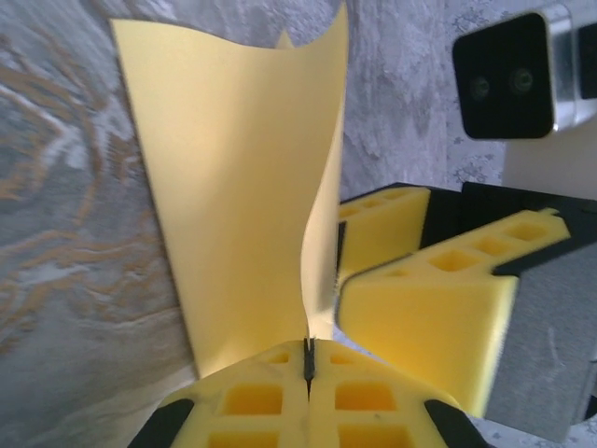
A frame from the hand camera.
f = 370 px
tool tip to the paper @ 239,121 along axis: 1.3 inches
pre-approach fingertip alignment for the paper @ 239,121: Left 0.7 inches, up 2.1 inches
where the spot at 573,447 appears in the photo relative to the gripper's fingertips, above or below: Below
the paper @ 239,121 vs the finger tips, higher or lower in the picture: Higher
